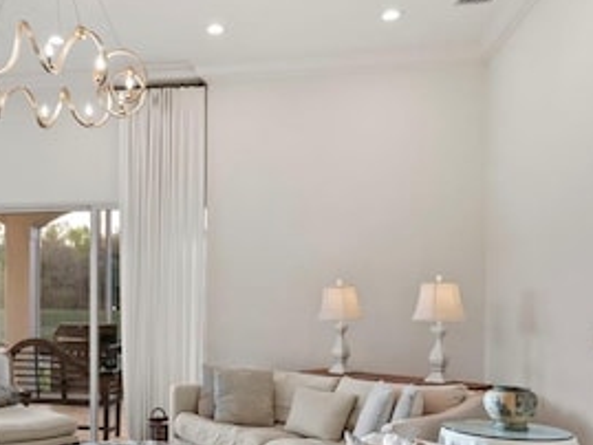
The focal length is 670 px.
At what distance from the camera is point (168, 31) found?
5187 millimetres

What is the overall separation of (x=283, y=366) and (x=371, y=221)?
1407 mm

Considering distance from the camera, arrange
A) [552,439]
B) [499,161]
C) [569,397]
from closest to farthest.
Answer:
1. [552,439]
2. [569,397]
3. [499,161]

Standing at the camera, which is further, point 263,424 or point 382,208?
point 382,208

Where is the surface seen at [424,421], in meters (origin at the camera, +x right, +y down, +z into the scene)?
(0.71, 1.14, 3.79)

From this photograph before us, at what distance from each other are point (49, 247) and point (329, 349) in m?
2.74

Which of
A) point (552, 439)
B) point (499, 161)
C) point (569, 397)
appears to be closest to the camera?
point (552, 439)

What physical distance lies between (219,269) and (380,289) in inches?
53.5

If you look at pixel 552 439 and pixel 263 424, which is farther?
pixel 263 424

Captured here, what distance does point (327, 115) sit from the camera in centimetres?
581

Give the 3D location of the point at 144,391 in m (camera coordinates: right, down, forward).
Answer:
(-1.34, 1.48, 5.59)

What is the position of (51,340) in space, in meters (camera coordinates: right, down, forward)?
(-2.28, 1.09, 5.88)

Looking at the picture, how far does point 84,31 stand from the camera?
327 centimetres

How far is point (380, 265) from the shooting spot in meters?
5.60

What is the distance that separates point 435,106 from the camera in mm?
5734

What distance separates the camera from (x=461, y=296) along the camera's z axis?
218 inches

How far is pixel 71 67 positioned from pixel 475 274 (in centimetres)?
382

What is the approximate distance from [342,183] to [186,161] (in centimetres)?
135

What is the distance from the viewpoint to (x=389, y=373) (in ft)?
17.8

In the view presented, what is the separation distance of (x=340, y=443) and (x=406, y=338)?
156 centimetres

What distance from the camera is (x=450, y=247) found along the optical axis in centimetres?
559

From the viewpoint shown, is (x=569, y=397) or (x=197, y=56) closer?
(x=569, y=397)

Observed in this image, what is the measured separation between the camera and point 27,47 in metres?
5.36
